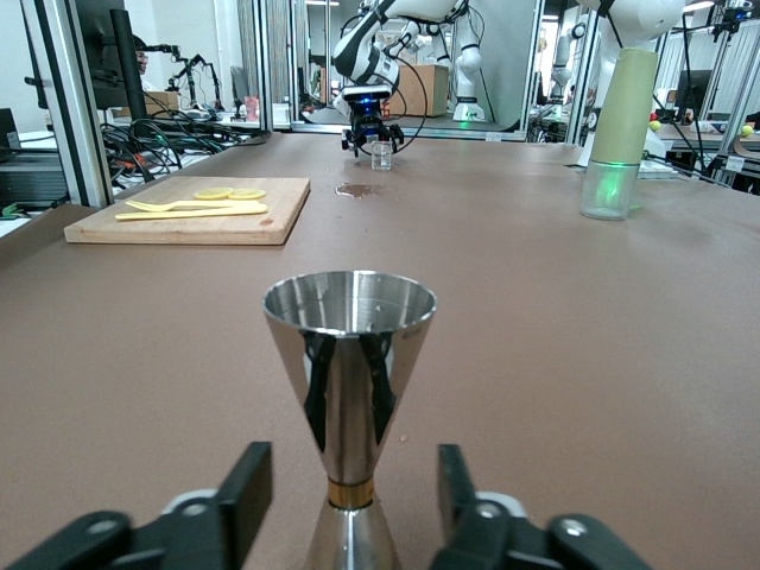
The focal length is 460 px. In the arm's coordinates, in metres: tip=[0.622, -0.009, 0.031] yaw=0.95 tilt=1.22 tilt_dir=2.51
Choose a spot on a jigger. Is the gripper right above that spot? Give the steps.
Jigger: pixel (350, 405)
Spot straight below the gripper: (355, 463)
Error right in the image ≈ 0.001 m
Error up in the image ≈ -0.027 m, after correcting for the viewing angle (in raw pixels, the point is above the landing spot)
Image right, in the arm's axes = (cos(yaw), sin(yaw)) = (cos(0.95), sin(0.95)) = (0.582, 0.813)
Image up, in the arm's axes = (-sin(yaw), cos(yaw)) = (-0.813, 0.582)
Move = error right × image right + error up × image up = 0.001 × (0.582, 0.813) + (-0.027) × (-0.813, 0.582) = (0.023, -0.015) m
Goal = tip + move = (0.622, -0.009) + (0.023, -0.015) = (0.645, -0.024) m
Length of the move = √(0.023² + (-0.015)²) = 0.027 m
Lined up (within 0.02 m)? 0.027 ≥ 0.02, so no
